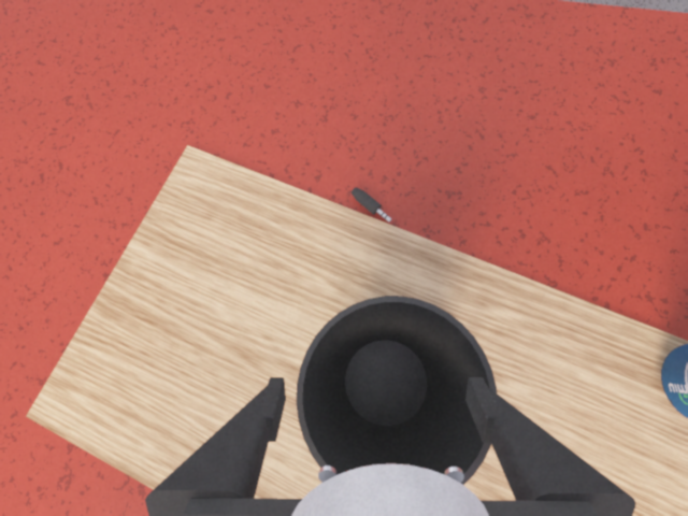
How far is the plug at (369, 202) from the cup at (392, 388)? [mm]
140
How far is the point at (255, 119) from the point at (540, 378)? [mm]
308
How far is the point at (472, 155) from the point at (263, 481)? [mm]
293
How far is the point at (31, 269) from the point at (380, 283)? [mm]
288
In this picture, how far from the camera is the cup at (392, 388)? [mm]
264
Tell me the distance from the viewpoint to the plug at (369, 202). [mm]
298
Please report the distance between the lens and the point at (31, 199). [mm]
330
